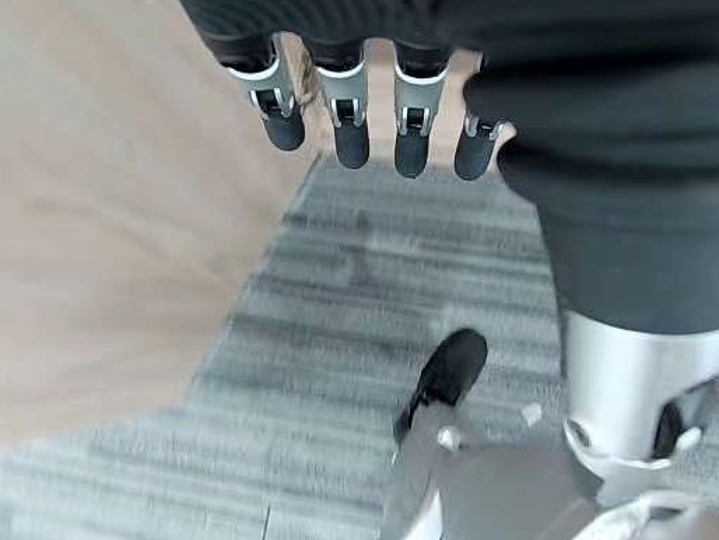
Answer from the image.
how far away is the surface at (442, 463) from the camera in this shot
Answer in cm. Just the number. 28.2
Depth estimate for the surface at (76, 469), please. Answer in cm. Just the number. 60.5
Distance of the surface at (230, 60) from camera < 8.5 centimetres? nope
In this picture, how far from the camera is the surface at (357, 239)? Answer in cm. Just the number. 61.5
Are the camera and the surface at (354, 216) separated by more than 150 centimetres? nope
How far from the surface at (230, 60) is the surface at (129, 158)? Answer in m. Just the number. 0.226
